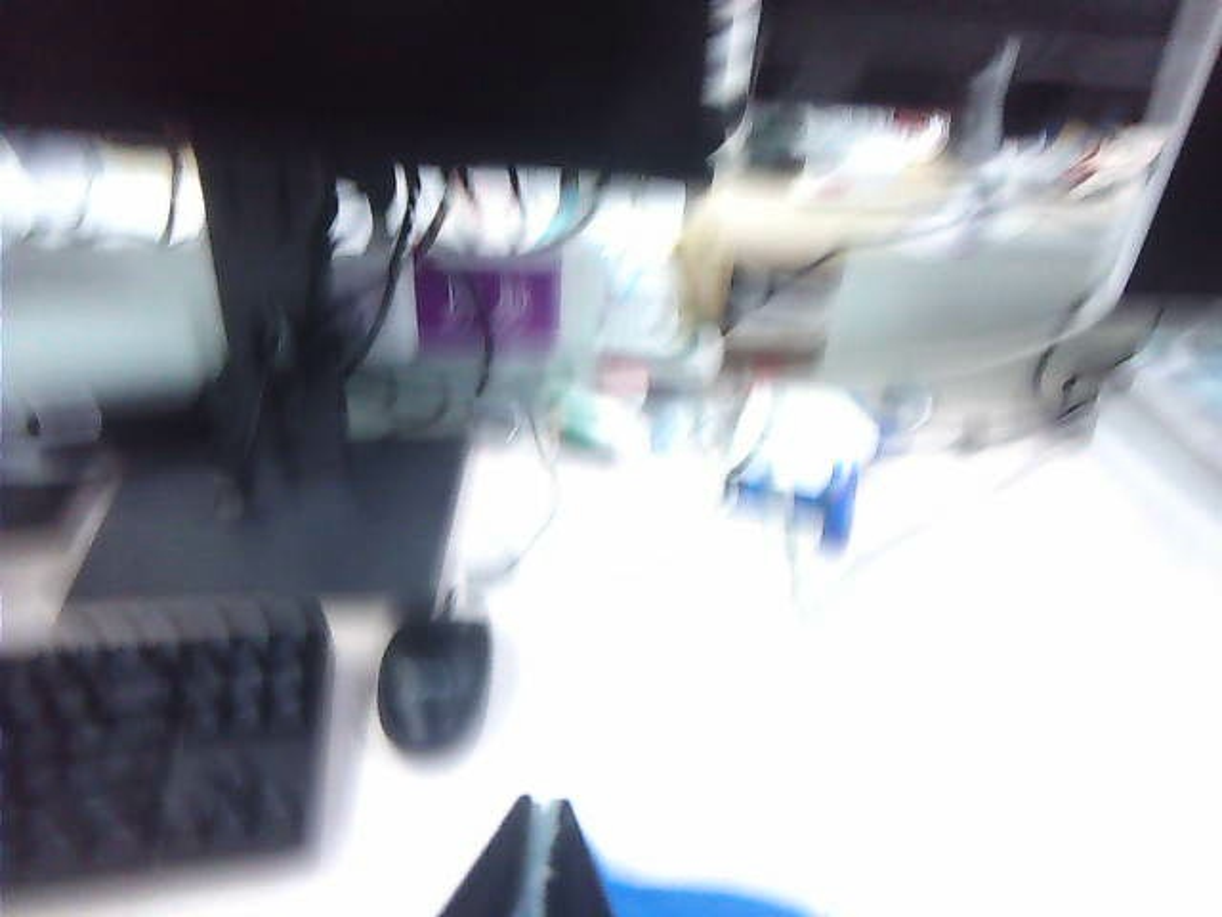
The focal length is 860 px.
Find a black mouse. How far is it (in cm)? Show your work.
Position in the image: (440, 660)
Opposite edges: (379, 685), (487, 685)
Size in pixels = 487 - 379 = 108 px
Actual size ≈ 5.7 cm
Distance from the camera = focal length × actual size / size in pixels = 860 × 5.7 / 108 = 45.4 cm
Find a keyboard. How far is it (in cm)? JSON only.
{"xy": [163, 726], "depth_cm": 42.1}
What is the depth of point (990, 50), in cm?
80.9
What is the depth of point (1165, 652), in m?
0.572
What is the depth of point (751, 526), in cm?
64.8
